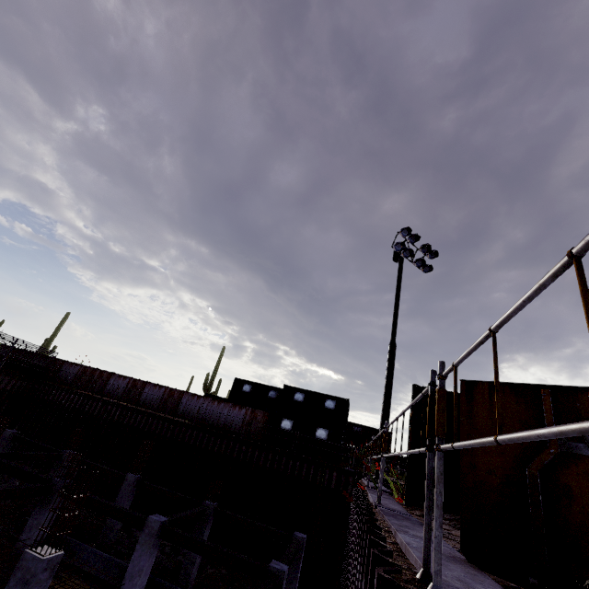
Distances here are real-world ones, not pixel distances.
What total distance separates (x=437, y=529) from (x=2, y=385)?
3313 centimetres

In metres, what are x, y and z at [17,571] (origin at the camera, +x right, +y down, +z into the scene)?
(-6.46, 6.46, 6.88)

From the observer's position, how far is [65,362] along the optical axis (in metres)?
29.8

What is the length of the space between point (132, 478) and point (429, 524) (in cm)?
1995

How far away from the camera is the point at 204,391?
37.2 metres

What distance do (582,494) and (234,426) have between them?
24.6 m

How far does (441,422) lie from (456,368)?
1.48 feet

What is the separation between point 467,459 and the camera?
9.97ft

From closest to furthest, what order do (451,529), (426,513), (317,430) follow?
1. (426,513)
2. (451,529)
3. (317,430)

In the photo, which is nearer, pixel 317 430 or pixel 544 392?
pixel 544 392

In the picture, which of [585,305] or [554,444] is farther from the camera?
[554,444]

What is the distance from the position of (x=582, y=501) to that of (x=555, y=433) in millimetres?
2586

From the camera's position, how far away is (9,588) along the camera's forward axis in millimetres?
6742

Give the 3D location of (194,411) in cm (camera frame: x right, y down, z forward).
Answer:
(-855, 1004, 2520)

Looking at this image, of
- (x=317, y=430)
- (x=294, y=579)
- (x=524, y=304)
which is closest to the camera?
(x=524, y=304)

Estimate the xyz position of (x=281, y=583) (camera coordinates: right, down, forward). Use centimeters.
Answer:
(-44, 959, 979)

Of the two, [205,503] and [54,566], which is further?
[205,503]

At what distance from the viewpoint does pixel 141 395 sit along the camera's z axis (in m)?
26.7

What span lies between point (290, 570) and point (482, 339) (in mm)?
17578

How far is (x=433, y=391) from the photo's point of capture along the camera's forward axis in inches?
97.0

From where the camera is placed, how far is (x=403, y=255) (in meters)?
15.1

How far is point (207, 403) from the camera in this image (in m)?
25.4

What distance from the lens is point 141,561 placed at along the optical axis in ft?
35.1
